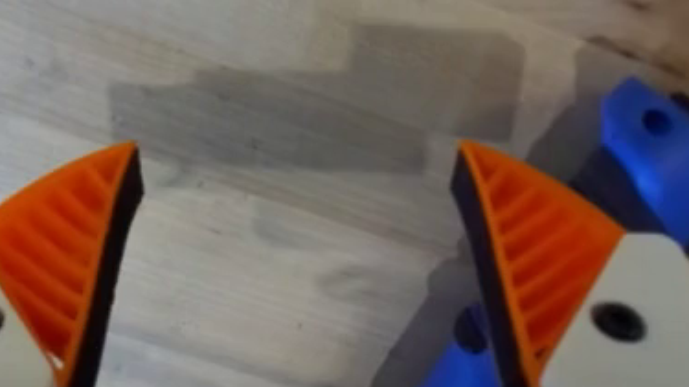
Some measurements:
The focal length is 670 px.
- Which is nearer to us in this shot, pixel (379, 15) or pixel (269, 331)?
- Pixel (379, 15).
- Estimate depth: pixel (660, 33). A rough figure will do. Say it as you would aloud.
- Two hundred ten millimetres.
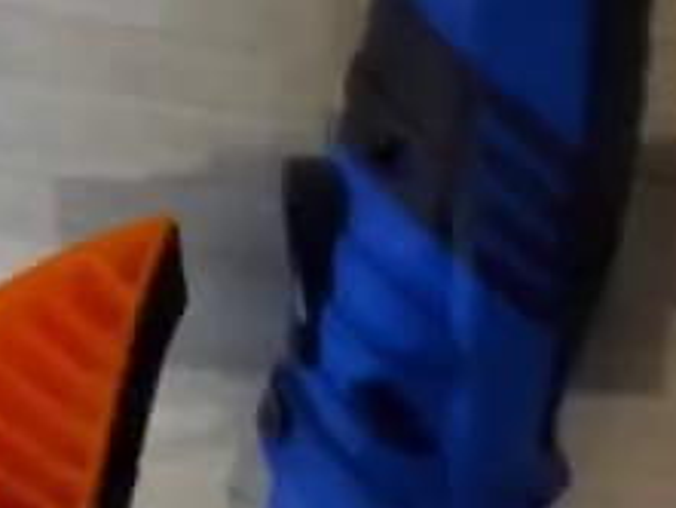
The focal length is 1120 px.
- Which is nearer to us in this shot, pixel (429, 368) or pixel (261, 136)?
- Pixel (429, 368).
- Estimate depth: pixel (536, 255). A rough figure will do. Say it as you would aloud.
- One hundred sixty-six millimetres.
